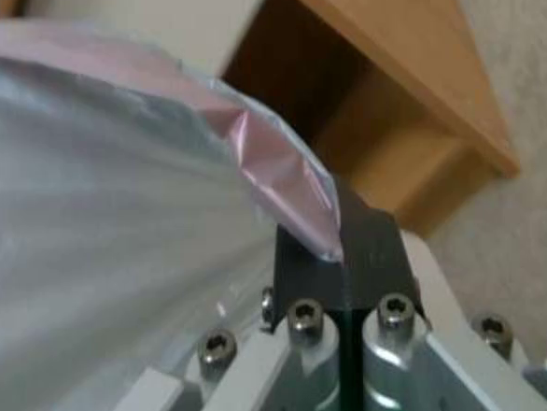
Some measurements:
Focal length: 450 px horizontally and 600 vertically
Q: Could you estimate how far the surface at (331, 109) is from the camera?
Options: 0.66 meters | 0.32 meters
A: 0.66 meters
Q: Can you tell how far the surface at (448, 246) is from the camera?
Options: 0.22 meters | 0.48 meters | 0.33 meters
A: 0.48 meters
Q: What is the Euclidean distance between the surface at (448, 246) and the surface at (480, 6)?
Options: 0.42 meters | 0.25 meters | 0.14 meters
A: 0.25 meters
Q: How far is the surface at (347, 237) from me, looking through this camera?
Options: 0.03 meters | 0.08 meters | 0.11 meters | 0.05 meters
A: 0.11 meters
